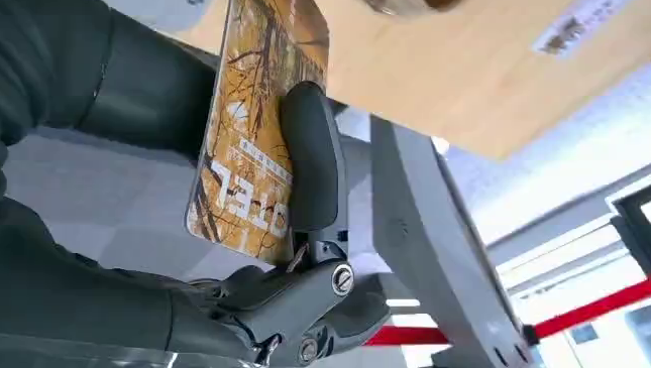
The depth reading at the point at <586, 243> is 3.38 meters.
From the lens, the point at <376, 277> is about 3.43 meters away.
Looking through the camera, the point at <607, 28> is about 0.41 meters away.
